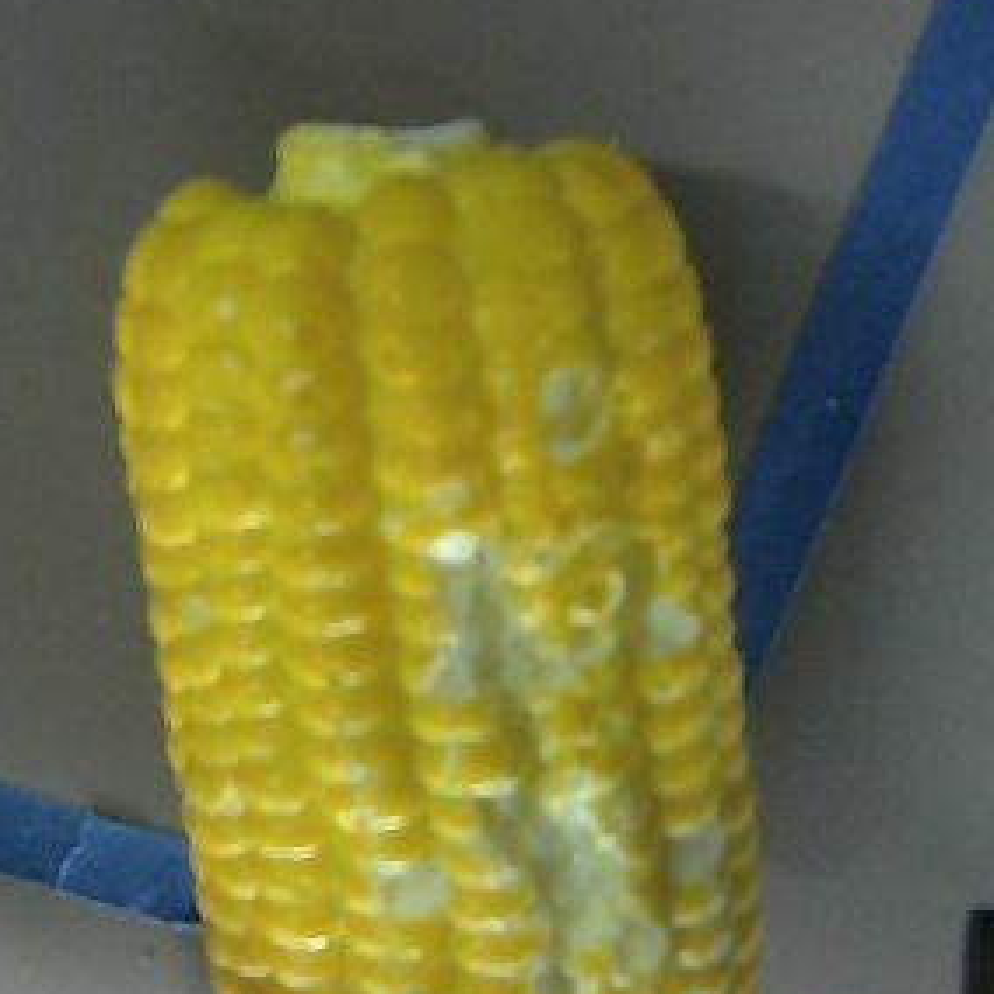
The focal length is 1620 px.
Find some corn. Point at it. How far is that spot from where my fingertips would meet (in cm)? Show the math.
Where the fingertips would meet: at (457, 956), depth ≈ 16.0 cm
Corn: at (411, 386), depth ≈ 12.2 cm
Ahead = object depth - fingertip depth = 12.2 - 16.0 = -3.8 cm
Right of the fingertips ≈ -0.6 cm
Down from the fingertips ≈ -5.7 cm
Distance = √(ahead² + right² + down²) = √((-3.8)² + (-0.6)² + (-5.7)²) = 6.9 cm
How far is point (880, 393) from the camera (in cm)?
17.1
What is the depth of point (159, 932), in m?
0.178
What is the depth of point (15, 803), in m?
0.175
